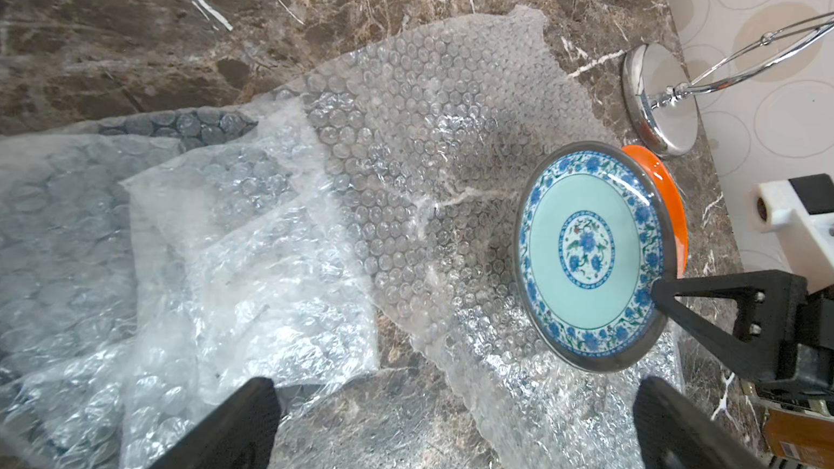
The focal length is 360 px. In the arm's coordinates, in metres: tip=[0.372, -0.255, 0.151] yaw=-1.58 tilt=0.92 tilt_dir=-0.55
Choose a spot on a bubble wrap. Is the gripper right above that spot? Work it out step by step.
Bubble wrap: at (34, 198)
Going straight down, the gripper lands at: (330, 354)
Error right in the image ≈ -0.117 m
Error up in the image ≈ 0.059 m
Image right, in the arm's axes = (cos(yaw), sin(yaw)) = (cos(-1.58), sin(-1.58)) = (-0.009, -1.000)
Image up, in the arm's axes = (-sin(yaw), cos(yaw)) = (1.000, -0.009)
Move = error right × image right + error up × image up = -0.117 × (-0.009, -1.000) + 0.059 × (1.000, -0.009) = (0.060, 0.116) m
Goal = tip + move = (0.372, -0.255) + (0.060, 0.116) = (0.432, -0.139) m
Length of the move = √(0.060² + 0.116²) = 0.131 m
Lined up (within 0.02 m)? 0.131 ≥ 0.02, so no
